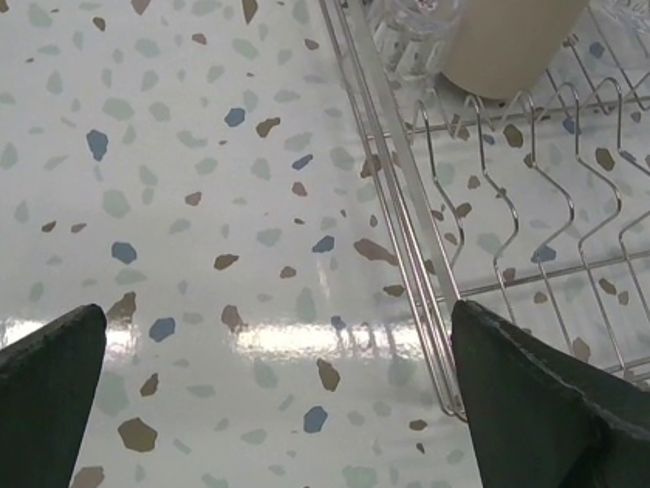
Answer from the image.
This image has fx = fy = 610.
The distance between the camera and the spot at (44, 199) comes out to 35.5 centimeters.
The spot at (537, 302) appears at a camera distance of 39.3 centimeters.
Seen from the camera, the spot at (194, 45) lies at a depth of 40.6 centimeters.
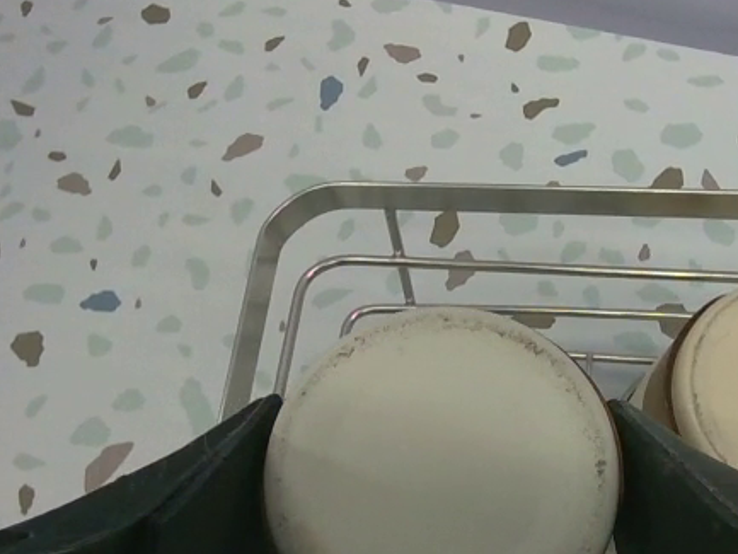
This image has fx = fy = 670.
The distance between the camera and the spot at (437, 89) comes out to 35.1 centimeters.
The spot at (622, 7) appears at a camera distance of 34.9 centimeters.
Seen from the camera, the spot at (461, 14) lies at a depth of 37.0 centimeters.
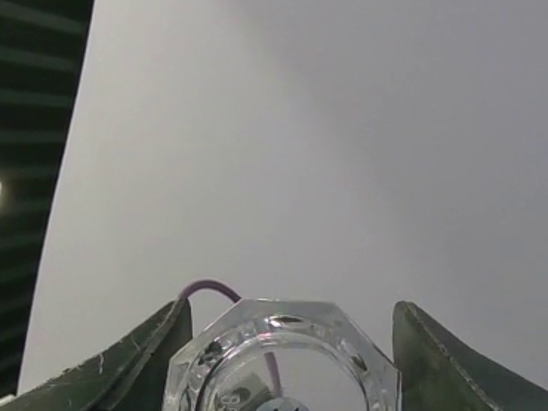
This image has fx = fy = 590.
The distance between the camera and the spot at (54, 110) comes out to 245.1 centimeters.
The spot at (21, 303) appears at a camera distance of 262.2 centimeters.
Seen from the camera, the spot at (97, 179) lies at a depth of 86.8 centimeters.
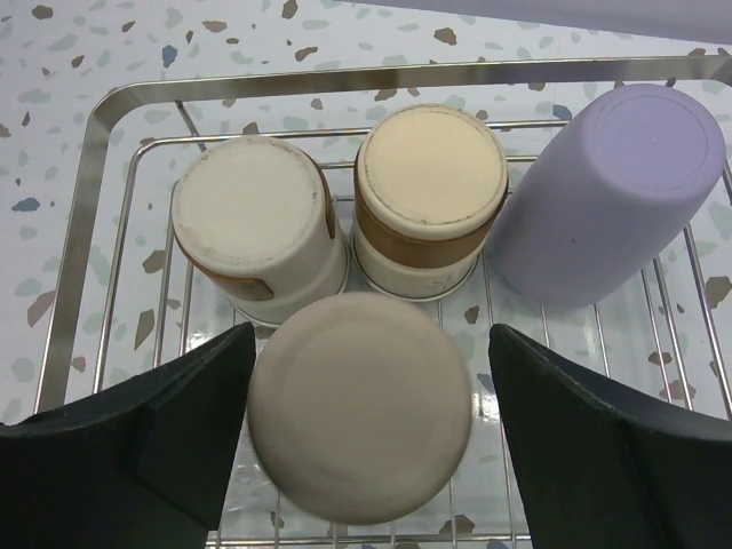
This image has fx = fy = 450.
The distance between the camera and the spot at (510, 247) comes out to 23.9 centimeters.
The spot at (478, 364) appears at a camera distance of 27.4 centimeters.
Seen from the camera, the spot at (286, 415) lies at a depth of 11.7 centimeters.
